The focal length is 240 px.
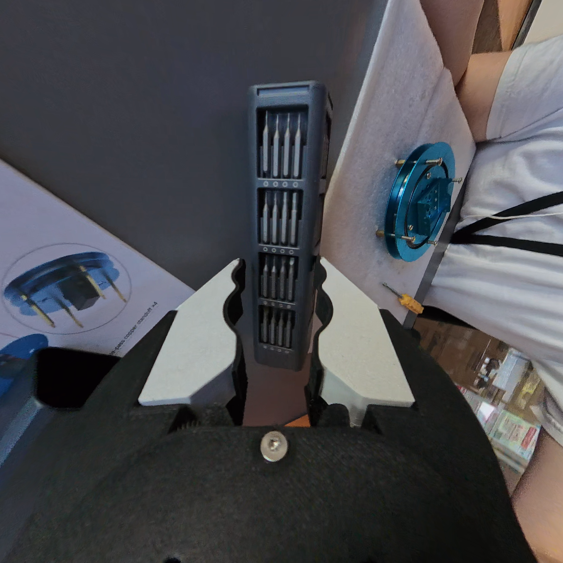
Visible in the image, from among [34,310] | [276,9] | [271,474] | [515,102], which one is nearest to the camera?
[271,474]

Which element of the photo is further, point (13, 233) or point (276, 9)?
point (276, 9)

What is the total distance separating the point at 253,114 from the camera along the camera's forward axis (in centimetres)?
11.6

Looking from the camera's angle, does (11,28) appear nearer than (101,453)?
No

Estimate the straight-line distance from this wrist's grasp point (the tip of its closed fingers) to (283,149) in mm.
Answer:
62

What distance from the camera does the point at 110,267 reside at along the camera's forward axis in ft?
0.396

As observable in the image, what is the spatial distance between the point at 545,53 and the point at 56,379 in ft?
1.689

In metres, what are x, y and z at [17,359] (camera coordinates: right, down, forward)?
(-0.122, 0.036, 0.109)

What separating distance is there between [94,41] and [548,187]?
0.444 meters

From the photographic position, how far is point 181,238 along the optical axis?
0.139m

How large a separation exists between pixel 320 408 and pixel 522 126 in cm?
42.4

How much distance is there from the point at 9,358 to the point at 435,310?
0.984m

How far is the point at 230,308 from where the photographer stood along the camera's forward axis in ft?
0.324

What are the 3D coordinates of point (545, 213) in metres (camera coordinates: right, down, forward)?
(0.326, -0.084, 0.292)

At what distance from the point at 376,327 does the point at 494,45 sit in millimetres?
2875

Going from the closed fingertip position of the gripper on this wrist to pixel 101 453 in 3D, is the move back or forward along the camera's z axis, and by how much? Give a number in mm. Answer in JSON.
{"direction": "back", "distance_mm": 100}

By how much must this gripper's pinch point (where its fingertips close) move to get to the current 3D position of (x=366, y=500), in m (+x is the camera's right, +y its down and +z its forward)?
(0.016, 0.054, -0.110)

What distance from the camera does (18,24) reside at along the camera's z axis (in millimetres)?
82

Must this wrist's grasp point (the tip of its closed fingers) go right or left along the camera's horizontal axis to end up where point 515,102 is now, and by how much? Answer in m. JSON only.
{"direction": "right", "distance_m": 0.284}

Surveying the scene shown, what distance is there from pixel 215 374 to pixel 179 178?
0.108m

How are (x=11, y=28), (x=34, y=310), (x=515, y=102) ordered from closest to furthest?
(x=11, y=28)
(x=34, y=310)
(x=515, y=102)

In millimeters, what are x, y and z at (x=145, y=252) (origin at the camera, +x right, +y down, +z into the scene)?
(-75, -16, 129)

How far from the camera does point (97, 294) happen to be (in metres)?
0.121

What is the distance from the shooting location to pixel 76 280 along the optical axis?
114 millimetres

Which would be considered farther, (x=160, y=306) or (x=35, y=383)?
(x=160, y=306)

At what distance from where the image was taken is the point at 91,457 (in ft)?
0.171

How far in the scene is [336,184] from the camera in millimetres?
197
